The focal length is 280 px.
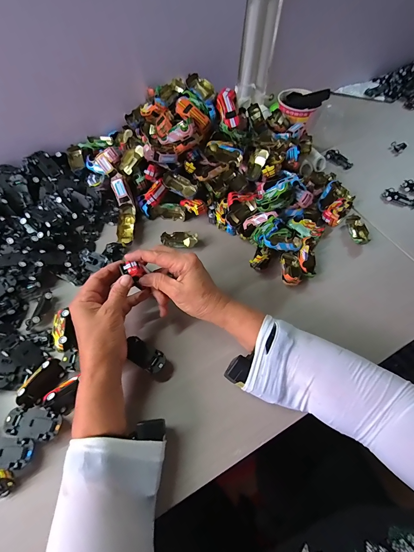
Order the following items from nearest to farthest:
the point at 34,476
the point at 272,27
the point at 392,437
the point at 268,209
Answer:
1. the point at 392,437
2. the point at 34,476
3. the point at 268,209
4. the point at 272,27

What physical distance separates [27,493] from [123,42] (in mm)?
752

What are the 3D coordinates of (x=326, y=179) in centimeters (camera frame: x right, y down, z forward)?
(24.0, -19.5, 56.7)

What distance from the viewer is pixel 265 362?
332 mm

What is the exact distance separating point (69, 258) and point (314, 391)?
15.55 inches

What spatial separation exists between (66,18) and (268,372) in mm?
734

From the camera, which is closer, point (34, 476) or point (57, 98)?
point (34, 476)

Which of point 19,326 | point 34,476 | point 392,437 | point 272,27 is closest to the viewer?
point 392,437

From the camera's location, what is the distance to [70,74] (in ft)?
1.930

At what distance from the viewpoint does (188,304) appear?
34.9 centimetres

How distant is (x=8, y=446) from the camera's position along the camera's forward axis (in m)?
0.309

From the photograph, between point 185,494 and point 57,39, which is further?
point 57,39

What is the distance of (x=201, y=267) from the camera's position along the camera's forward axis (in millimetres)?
360

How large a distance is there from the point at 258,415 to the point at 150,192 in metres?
0.385

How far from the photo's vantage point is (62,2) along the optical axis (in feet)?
1.746

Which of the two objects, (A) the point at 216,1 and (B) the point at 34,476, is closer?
(B) the point at 34,476

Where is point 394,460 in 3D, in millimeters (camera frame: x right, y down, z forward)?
(189, 186, 284)

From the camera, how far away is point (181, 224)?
51.3cm

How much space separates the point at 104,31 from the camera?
21.94 inches

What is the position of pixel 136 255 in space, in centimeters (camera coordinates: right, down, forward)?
(-9.0, -2.6, 36.1)

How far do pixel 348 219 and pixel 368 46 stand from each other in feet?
1.768

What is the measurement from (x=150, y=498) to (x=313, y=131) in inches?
27.88

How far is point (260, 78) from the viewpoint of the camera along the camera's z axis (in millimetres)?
617
